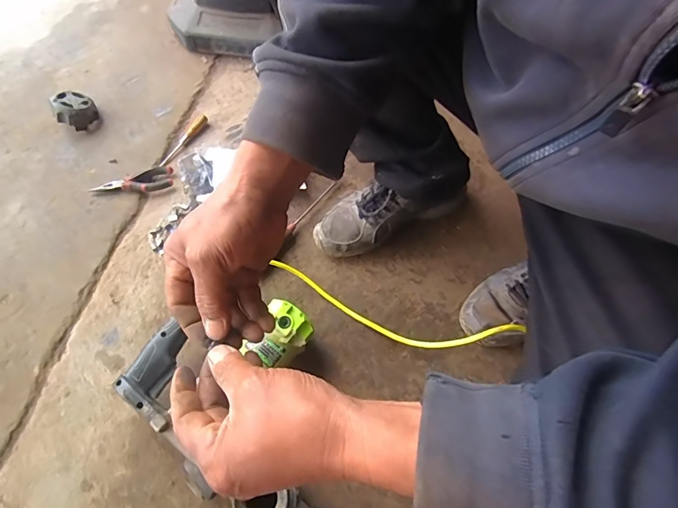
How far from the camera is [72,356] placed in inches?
23.30

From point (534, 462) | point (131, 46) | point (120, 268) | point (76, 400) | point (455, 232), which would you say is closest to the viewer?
point (534, 462)

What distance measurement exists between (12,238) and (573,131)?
84.7 centimetres

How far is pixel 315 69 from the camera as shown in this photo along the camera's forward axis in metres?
0.300

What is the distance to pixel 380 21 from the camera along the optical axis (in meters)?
0.306

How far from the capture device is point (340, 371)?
60.8cm

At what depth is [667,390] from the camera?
0.216 meters

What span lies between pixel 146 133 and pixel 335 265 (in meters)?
0.502

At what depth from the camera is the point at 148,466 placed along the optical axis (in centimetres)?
52.9

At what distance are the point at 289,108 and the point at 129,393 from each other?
1.371 ft

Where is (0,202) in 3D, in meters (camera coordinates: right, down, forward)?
(-0.650, -0.099, 0.707)

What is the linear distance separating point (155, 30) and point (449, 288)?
0.951 meters

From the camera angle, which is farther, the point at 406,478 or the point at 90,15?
the point at 90,15

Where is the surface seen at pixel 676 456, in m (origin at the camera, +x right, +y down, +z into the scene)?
(0.157, 0.095, 0.199)

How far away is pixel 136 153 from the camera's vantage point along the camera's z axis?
2.558 ft

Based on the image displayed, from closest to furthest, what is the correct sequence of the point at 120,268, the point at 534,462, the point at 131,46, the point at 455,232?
the point at 534,462 → the point at 120,268 → the point at 455,232 → the point at 131,46

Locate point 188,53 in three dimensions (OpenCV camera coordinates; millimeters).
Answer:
(-370, -492, 942)

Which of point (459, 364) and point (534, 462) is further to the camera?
point (459, 364)

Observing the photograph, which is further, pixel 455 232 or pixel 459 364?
pixel 455 232

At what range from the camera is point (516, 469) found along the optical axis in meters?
0.210

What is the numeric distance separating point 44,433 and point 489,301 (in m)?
0.688

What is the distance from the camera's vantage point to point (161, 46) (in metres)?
0.949

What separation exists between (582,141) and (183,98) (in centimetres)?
84.1
